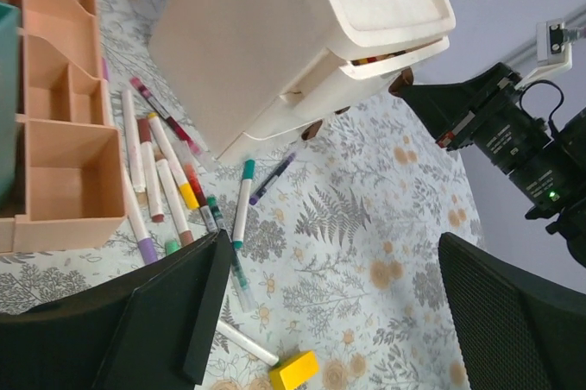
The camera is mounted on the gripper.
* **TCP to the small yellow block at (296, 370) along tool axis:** 2.8 cm
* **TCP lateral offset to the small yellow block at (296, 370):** 4.4 cm to the left
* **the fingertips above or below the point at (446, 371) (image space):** above
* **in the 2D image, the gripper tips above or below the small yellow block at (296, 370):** above
